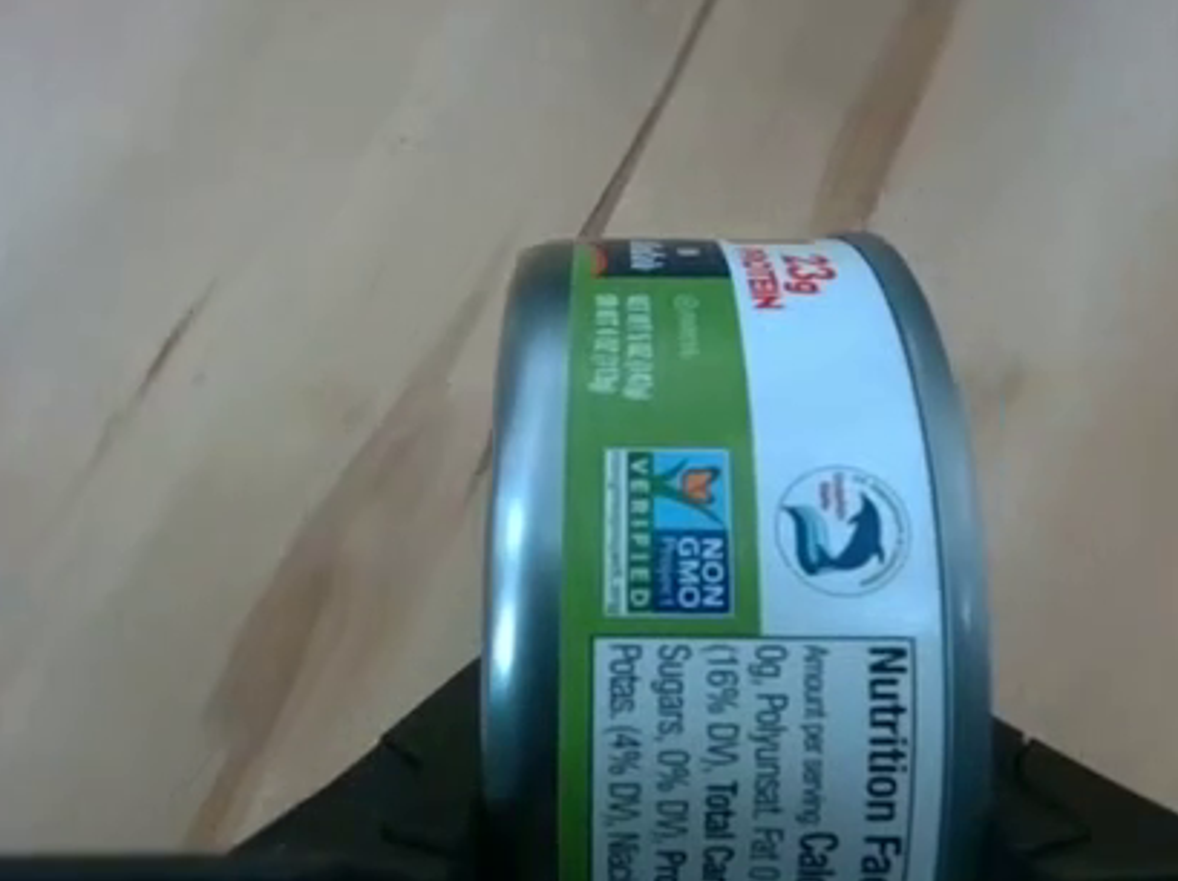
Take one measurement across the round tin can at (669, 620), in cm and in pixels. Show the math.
True size ~ 3.4 cm
Opposite edges: (488, 620), (983, 620)
Size in pixels = 983 - 488 = 495 px
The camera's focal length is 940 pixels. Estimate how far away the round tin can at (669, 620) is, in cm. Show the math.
Distance from the camera = focal length * true size / size in pixels = 940 * 3.4 / 495 = 6.5 cm
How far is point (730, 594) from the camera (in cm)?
6.4
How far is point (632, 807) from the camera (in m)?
0.06
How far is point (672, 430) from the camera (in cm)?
6.9
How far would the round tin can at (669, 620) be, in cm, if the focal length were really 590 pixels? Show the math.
Distance from the camera = focal length * true size / size in pixels = 590 * 3.4 / 495 = 4.1 cm
